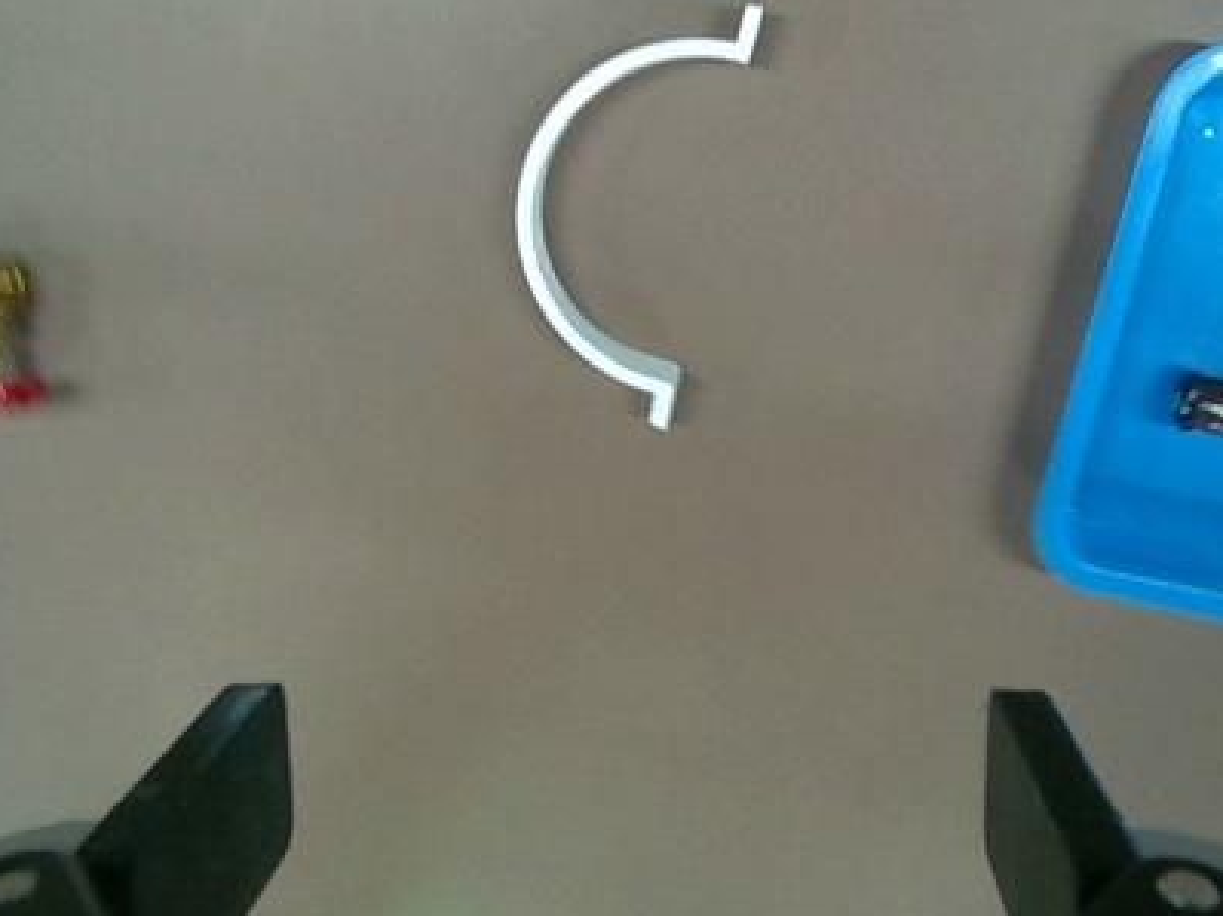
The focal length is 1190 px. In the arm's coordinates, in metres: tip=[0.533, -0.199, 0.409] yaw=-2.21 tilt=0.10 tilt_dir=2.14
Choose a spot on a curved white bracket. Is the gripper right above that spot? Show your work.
Curved white bracket: pixel (611, 353)
Spot straight below the gripper: (720, 275)
Offset right in the picture ≈ -0.053 m
Offset up in the picture ≈ -0.034 m
Picture right, in the arm's axes = (cos(yaw), sin(yaw)) = (cos(-2.21), sin(-2.21)) = (-0.597, -0.803)
Picture up, in the arm's axes = (-sin(yaw), cos(yaw)) = (0.803, -0.597)
Move = offset right · picture right + offset up · picture up = -0.053 · (-0.597, -0.803) + (-0.034) · (0.803, -0.597) = (0.004, 0.063) m
New position = tip + move = (0.533, -0.199) + (0.004, 0.063) = (0.537, -0.136) m
Length of the move = √(0.004² + 0.063²) = 0.063 m
Lined up (within 0.02 m)? 0.063 ≥ 0.02, so no
